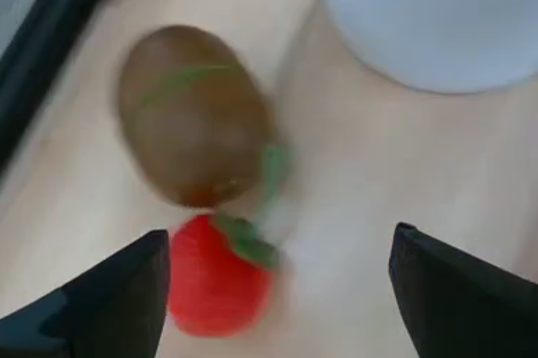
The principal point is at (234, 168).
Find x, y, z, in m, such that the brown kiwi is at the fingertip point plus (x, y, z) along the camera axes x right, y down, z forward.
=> (-0.023, -0.037, 0.031)
